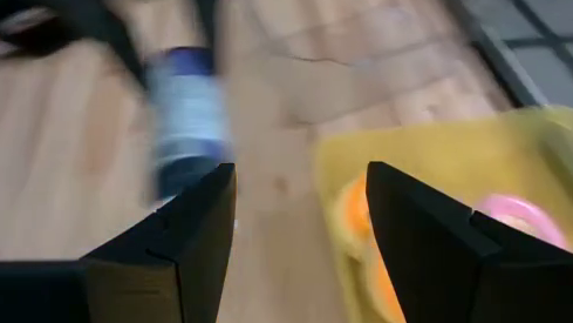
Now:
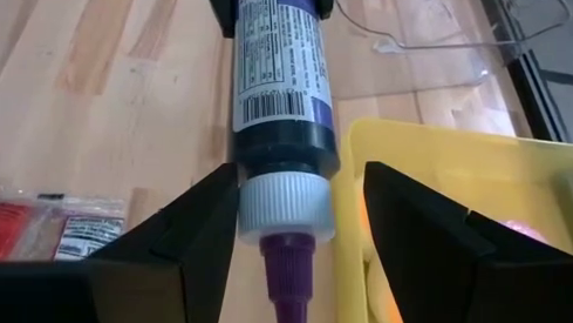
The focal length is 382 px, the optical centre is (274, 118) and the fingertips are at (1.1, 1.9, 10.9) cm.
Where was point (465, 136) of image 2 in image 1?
[443, 126]
